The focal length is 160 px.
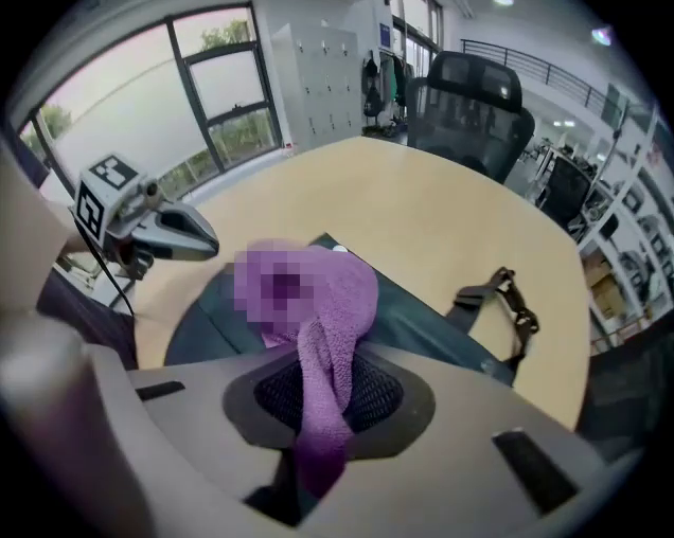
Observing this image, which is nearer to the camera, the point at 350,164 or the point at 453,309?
the point at 453,309

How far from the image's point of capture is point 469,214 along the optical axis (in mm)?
278

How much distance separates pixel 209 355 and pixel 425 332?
0.845 feet

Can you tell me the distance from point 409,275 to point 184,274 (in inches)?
16.11

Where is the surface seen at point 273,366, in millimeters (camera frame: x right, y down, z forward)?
(-28, 44, 63)

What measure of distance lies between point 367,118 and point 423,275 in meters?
3.084

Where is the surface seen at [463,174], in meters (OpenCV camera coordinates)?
(0.415, -0.307, 0.397)

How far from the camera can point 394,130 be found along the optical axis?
2.232 meters

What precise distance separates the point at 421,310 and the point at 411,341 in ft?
0.119

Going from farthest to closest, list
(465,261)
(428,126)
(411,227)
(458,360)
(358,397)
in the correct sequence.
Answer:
1. (428,126)
2. (411,227)
3. (465,261)
4. (458,360)
5. (358,397)

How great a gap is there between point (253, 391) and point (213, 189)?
2.344 meters

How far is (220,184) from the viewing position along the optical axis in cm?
157.6

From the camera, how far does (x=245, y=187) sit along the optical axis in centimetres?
42.3

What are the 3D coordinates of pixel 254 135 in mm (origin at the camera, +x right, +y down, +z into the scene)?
(-1158, -1890, 1700)

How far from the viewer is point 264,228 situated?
295 millimetres

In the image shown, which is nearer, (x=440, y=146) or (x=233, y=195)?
(x=233, y=195)

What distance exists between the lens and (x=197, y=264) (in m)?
0.263

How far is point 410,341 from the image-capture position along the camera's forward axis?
14.5cm

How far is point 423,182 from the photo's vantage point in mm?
355

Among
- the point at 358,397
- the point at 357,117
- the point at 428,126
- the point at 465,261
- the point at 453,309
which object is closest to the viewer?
the point at 358,397

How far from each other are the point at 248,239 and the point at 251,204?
0.441ft

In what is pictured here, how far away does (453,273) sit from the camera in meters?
0.204

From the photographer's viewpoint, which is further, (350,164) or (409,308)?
(350,164)
